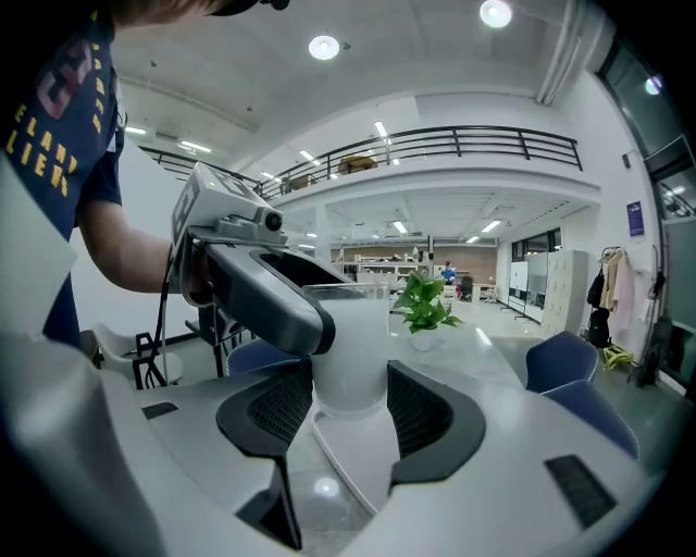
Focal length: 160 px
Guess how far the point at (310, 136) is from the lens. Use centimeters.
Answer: 459.5 cm
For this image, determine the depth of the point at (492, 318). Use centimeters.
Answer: 396.1 cm
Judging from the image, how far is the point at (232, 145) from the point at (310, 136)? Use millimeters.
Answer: 2924 mm
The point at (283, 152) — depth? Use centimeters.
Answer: 529.2 cm
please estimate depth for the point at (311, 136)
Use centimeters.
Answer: 459.4 cm
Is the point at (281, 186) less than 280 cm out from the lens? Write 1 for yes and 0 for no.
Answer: 0
